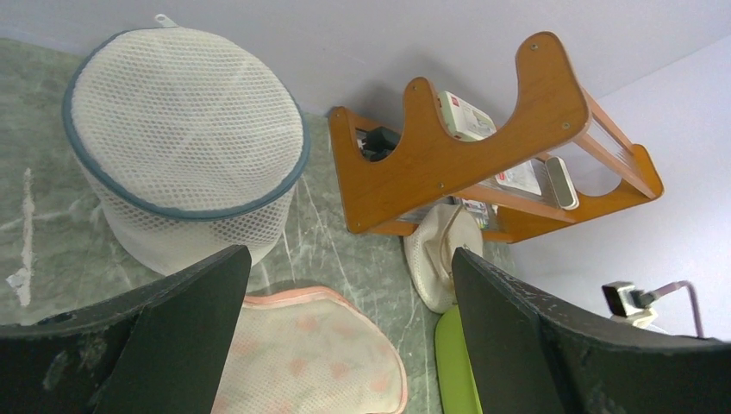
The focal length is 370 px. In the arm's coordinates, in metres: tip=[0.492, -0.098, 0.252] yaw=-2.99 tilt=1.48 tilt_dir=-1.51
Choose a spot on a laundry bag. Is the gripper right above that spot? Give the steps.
Laundry bag: pixel (186, 131)
Where the gripper would land: (158, 344)
Error right in the image ~ -0.050 m (measured parallel to the ground, though from here the point appears right of the landing spot)
Error up in the image ~ 0.124 m
Image right, in the arm's axes = (cos(yaw), sin(yaw)) = (cos(-2.99), sin(-2.99)) = (-0.989, -0.151)
Image up, in the arm's axes = (-sin(yaw), cos(yaw)) = (0.151, -0.989)
Move = error right * image right + error up * image up = -0.050 * (-0.989, -0.151) + 0.124 * (0.151, -0.989) = (0.068, -0.115) m
New position = tip + move = (0.492, -0.098) + (0.068, -0.115) = (0.560, -0.213) m
Length of the move = sqrt(0.068**2 + (-0.115)**2) = 0.134 m
Lined up (within 0.02 m)? 0.134 >= 0.02, so no
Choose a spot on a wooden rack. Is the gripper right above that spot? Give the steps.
Wooden rack: pixel (434, 167)
Where the gripper would land: (158, 344)
Error right in the image ~ 0.187 m
Error up in the image ~ 0.192 m
Image right, in the arm's axes = (cos(yaw), sin(yaw)) = (cos(-2.99), sin(-2.99)) = (-0.989, -0.151)
Image up, in the arm's axes = (-sin(yaw), cos(yaw)) = (0.151, -0.989)
Move = error right * image right + error up * image up = 0.187 * (-0.989, -0.151) + 0.192 * (0.151, -0.989) = (-0.156, -0.218) m
New position = tip + move = (0.492, -0.098) + (-0.156, -0.218) = (0.336, -0.316) m
Length of the move = sqrt((-0.156)**2 + (-0.218)**2) = 0.268 m
Lined up (within 0.02 m)? 0.268 >= 0.02, so no
